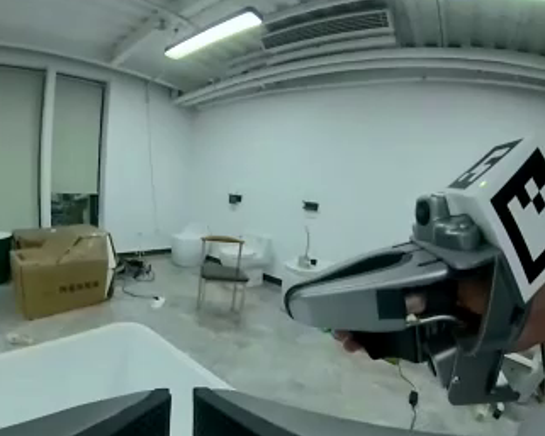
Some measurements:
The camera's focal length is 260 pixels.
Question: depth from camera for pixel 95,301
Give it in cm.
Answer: 182.1 cm.

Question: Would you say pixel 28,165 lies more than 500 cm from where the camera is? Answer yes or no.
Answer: No.

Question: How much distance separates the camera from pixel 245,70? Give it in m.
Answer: 3.320 m.

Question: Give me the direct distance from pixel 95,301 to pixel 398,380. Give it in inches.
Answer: 102.2 in.

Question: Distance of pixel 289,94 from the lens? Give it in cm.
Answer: 341.6 cm.

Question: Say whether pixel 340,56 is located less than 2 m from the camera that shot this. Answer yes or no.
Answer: No.

